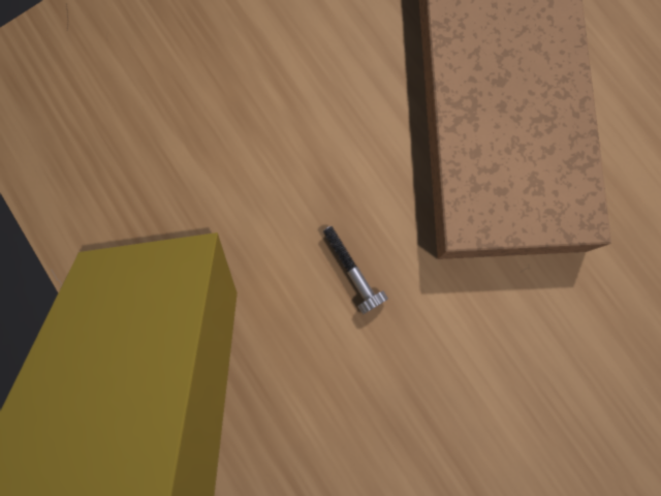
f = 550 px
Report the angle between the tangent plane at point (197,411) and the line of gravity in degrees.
0

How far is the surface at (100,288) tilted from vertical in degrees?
47

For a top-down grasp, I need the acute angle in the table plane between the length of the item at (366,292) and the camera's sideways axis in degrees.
59

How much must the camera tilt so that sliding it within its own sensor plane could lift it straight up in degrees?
81

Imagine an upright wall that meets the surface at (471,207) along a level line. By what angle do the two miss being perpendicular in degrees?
0

